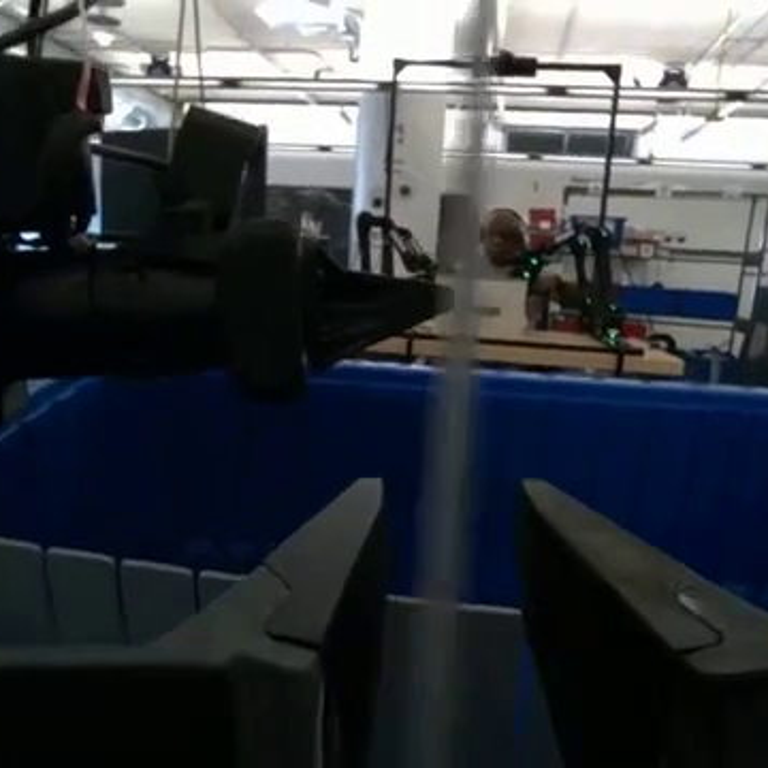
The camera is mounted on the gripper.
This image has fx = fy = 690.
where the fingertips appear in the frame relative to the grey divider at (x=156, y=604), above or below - Above.
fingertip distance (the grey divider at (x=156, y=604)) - 19.6 cm.
